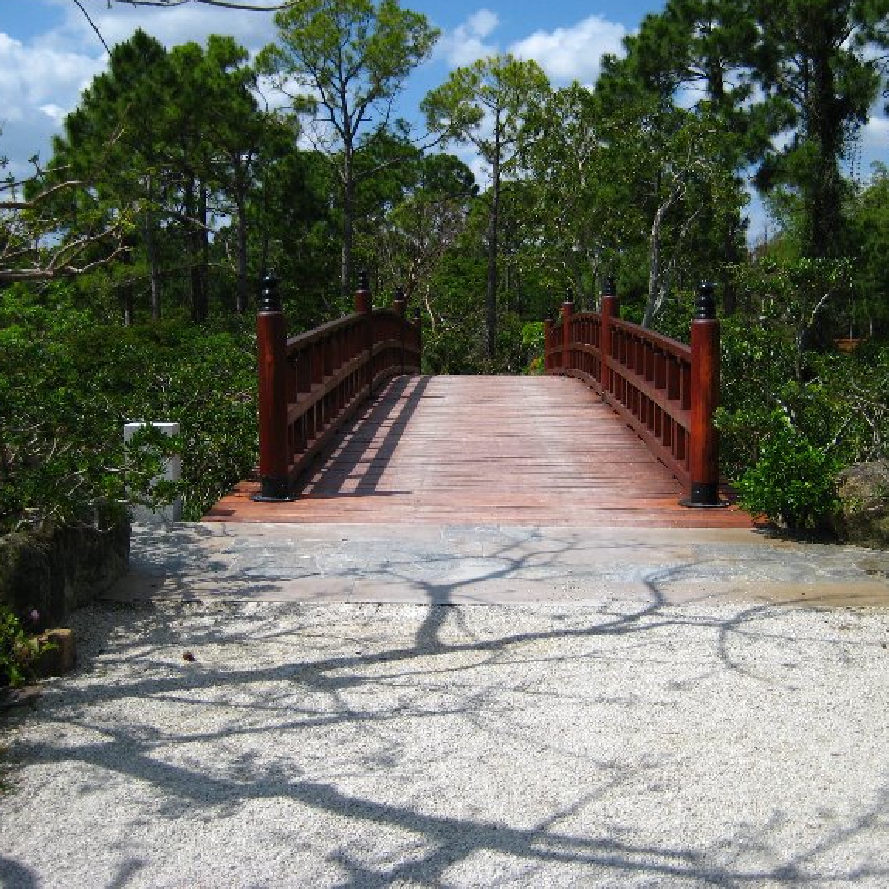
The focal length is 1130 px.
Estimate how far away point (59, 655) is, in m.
3.857
